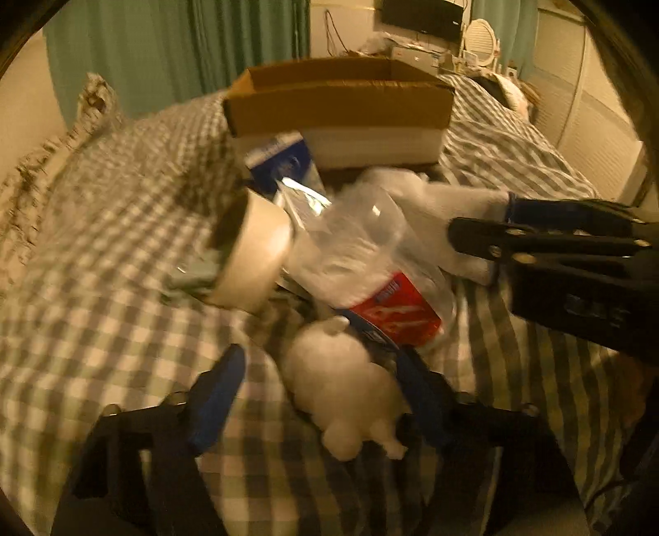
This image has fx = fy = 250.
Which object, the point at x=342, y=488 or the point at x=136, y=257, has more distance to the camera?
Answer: point at x=136, y=257
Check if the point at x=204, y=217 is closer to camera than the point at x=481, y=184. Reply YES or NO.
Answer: NO
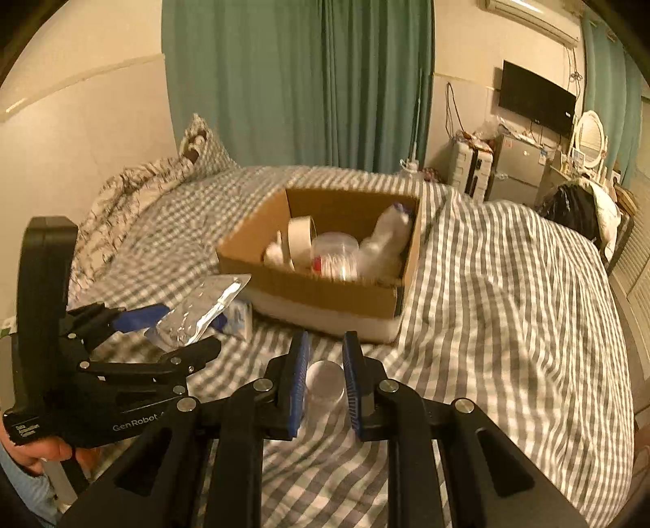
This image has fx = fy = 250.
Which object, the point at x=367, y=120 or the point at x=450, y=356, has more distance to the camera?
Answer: point at x=367, y=120
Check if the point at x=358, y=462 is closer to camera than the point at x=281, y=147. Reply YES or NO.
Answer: YES
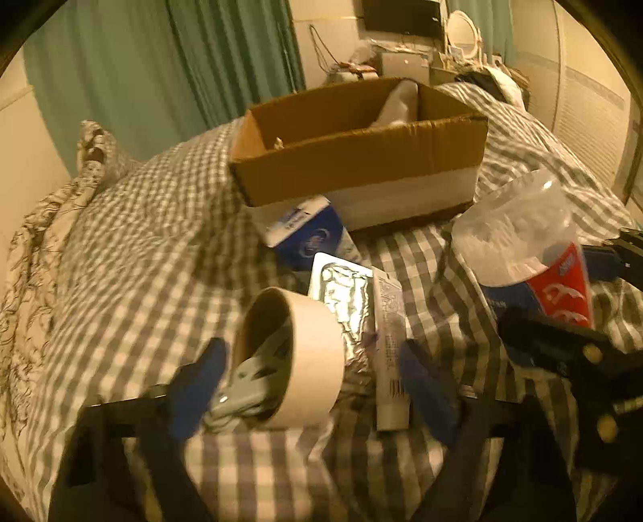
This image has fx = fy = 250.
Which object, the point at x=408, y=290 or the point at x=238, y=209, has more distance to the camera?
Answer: point at x=238, y=209
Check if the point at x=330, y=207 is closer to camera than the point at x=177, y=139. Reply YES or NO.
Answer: YES
